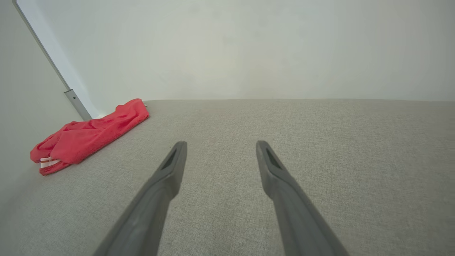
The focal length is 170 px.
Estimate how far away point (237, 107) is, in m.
0.369
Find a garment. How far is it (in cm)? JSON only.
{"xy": [89, 137], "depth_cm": 32.6}
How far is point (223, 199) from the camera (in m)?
0.187
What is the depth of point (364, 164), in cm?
18.6
